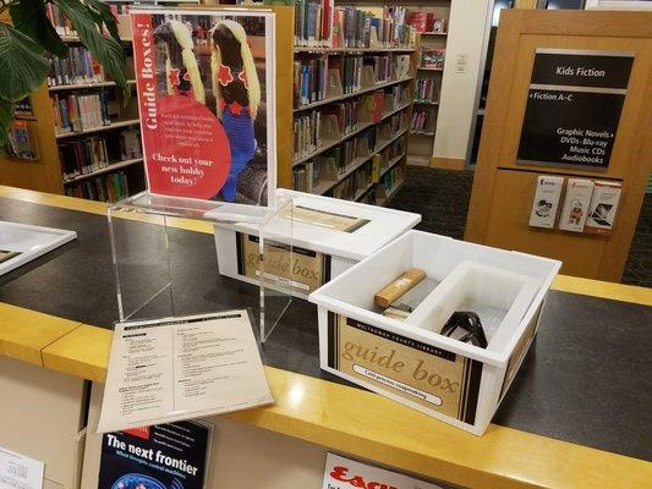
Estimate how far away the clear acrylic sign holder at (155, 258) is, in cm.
97.3
